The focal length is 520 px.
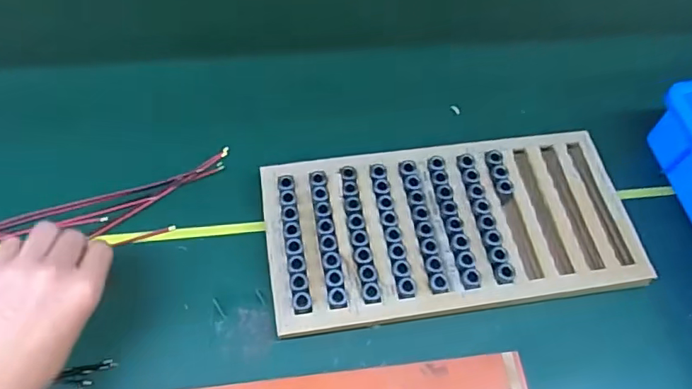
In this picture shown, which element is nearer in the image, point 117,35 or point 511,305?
point 511,305

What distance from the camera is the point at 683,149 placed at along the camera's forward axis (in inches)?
20.30

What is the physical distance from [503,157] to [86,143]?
52.3 cm

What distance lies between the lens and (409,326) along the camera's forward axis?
1.558ft

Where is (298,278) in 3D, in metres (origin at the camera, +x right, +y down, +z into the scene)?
(-0.042, 0.075, 0.463)

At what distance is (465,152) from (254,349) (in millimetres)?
287

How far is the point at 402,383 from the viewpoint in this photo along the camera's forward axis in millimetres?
438

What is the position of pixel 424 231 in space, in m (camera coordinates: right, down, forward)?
(0.075, 0.036, 0.493)

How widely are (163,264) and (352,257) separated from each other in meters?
0.182

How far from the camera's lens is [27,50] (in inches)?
25.28

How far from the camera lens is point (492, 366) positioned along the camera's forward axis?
1.502ft

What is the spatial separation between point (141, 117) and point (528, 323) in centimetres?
55.5

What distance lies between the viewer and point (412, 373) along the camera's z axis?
0.445 meters

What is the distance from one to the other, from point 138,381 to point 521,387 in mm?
331

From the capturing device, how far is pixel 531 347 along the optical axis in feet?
1.540

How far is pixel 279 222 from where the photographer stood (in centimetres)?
49.5

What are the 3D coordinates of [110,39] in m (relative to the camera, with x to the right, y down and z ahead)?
(-0.318, -0.209, 0.696)

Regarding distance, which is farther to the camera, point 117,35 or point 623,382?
point 117,35

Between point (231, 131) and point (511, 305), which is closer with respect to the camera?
point (511, 305)

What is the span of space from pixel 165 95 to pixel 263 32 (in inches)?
6.57

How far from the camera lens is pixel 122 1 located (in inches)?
27.49
